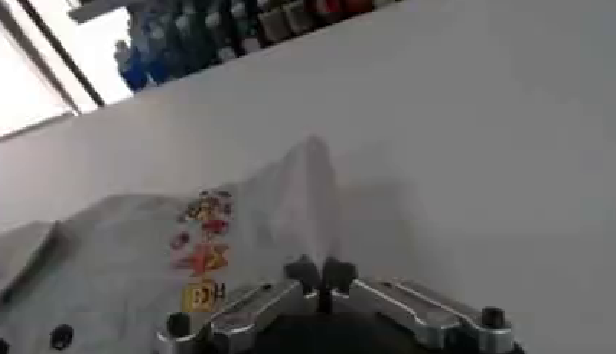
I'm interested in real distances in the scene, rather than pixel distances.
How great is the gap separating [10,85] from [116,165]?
85.66 inches

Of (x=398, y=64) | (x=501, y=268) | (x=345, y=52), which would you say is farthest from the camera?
(x=345, y=52)

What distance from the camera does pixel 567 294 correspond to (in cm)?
20.0

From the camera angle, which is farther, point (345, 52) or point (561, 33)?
point (345, 52)

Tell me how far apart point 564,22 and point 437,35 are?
9.0 centimetres

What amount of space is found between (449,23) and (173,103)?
0.261 metres

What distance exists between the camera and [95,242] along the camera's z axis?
0.328m

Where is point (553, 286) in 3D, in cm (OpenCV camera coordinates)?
(10.5, 4.7, 20.5)

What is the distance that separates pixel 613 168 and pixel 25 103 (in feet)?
8.283

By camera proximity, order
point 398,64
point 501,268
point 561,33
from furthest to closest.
point 398,64, point 561,33, point 501,268

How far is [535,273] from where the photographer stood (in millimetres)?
211

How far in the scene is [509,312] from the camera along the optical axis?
0.669 ft

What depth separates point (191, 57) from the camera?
1289 millimetres

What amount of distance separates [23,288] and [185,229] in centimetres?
12.3

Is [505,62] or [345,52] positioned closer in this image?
[505,62]

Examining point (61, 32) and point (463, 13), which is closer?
point (463, 13)

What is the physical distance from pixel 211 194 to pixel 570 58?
0.249 m

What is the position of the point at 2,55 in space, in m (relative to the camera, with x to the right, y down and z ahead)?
(-1.345, -0.532, 2.073)

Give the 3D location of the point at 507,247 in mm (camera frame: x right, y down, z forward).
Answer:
(94, 33, 225)

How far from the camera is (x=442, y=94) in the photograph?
0.323 metres

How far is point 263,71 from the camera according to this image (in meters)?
0.439

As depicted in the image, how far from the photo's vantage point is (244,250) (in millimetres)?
274

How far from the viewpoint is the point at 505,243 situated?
8.96 inches
